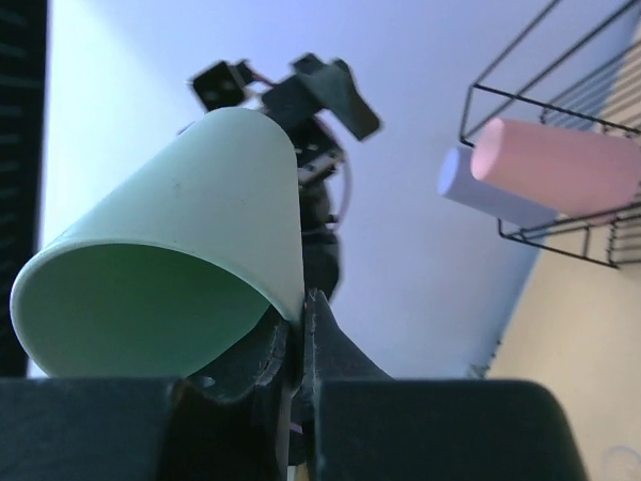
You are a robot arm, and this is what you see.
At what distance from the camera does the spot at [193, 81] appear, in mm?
370 mm
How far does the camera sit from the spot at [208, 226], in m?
0.111 m
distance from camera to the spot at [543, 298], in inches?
27.4 in
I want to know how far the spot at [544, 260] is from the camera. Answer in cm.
72.6 cm
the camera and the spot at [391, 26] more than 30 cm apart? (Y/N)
Y
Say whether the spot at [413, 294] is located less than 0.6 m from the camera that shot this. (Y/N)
N
